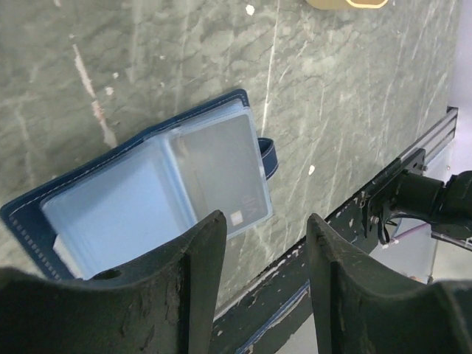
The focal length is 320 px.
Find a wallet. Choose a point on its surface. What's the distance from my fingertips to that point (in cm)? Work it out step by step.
Where the fingertips would meet: pixel (265, 216), depth ≈ 14.9 cm
Wallet: pixel (193, 167), depth ≈ 20.5 cm
Forward = object depth − fingertip depth = 20.5 − 14.9 = 5.6 cm
Right of the fingertips ≈ -4.9 cm
Down from the fingertips ≈ -2.5 cm
Total distance = √(forward² + right² + down²) = √(5.6² + (-4.9)² + (-2.5)²) = 7.8 cm
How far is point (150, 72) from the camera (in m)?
0.180
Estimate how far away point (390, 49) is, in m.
0.382
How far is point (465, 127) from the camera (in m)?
0.669
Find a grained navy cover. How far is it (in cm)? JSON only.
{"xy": [22, 215], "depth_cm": 14.9}
